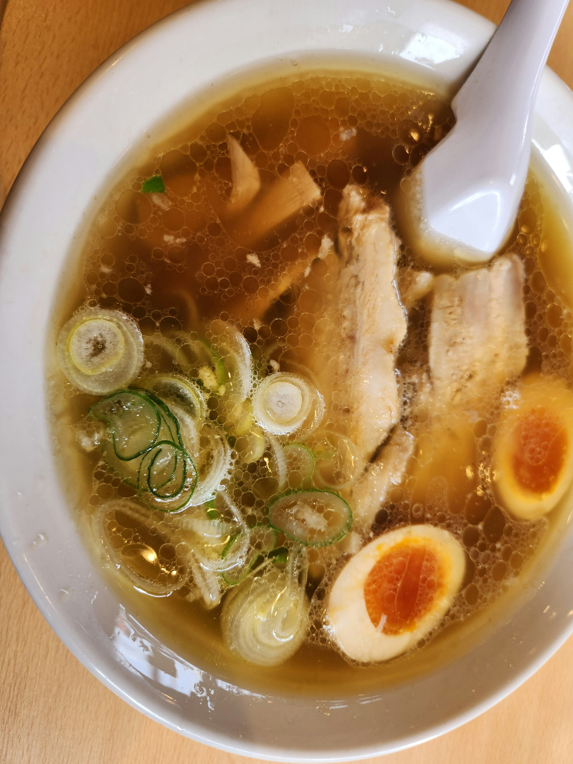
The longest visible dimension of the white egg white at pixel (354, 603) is 5.0 centimetres.
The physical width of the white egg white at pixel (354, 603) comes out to 3.4 centimetres.
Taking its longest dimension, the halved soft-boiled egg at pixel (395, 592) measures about 5.0 centimetres.
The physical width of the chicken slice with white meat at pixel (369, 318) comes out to 2.1 centimetres.
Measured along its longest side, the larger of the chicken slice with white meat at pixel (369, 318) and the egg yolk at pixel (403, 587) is the chicken slice with white meat.
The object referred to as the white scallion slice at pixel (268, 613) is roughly 3.9 centimetres long.
